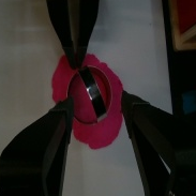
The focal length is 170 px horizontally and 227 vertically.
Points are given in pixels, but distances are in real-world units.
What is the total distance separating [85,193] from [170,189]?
0.586 feet

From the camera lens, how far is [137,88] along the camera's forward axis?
10.09 inches

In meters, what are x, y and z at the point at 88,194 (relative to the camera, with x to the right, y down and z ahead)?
(-0.014, 0.100, 0.238)

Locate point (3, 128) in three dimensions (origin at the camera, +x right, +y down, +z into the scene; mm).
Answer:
(-128, 32, 222)

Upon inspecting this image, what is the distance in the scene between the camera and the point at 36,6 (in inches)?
9.26

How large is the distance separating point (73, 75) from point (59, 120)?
138 mm

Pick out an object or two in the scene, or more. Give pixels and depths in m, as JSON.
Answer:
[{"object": "flat pink dough disc", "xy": [89, 131], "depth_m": 0.238}]

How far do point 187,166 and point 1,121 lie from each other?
224 millimetres

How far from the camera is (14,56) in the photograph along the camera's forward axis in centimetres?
22.7

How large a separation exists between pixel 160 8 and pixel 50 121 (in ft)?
0.798

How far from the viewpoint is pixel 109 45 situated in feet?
0.825

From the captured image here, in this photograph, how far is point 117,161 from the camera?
0.810 ft

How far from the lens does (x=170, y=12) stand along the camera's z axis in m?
0.266

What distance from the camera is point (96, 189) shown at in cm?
24.0

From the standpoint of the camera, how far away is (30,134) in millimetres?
85
